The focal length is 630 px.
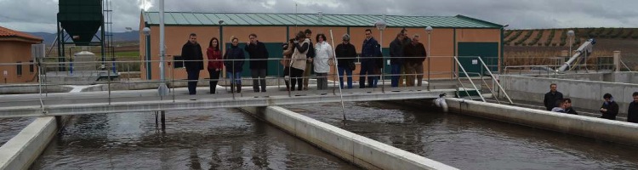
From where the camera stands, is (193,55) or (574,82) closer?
(193,55)

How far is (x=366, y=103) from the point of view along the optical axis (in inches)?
764

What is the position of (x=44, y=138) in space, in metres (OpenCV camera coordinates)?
(-4.84, 0.94, 11.10)

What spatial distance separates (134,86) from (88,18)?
11.8 metres

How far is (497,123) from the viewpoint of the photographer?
46.5 feet

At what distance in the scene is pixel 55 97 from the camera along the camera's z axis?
13.8m

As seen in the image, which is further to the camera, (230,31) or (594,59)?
(594,59)

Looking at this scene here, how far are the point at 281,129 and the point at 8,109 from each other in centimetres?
526

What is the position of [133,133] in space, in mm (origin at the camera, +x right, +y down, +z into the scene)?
(-3901, 1027, 13211)

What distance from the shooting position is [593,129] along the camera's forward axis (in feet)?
38.1

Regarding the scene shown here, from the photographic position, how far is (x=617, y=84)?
14.8 meters

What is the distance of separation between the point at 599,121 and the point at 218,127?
792 cm

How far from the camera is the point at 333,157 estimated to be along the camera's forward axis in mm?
10312

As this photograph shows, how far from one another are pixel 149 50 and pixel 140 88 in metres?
4.08

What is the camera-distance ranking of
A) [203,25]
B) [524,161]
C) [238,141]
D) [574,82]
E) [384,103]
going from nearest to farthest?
[524,161], [238,141], [574,82], [384,103], [203,25]

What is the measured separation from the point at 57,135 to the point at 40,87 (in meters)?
1.33

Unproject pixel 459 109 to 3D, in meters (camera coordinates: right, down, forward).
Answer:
(3.51, 0.61, 15.71)

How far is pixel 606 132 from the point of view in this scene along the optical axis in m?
11.4

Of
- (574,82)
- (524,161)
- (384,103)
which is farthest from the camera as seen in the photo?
(384,103)

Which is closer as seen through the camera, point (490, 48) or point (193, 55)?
point (193, 55)

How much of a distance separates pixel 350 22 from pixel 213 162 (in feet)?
69.0

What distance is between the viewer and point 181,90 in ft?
53.2

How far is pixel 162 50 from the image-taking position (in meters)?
15.1
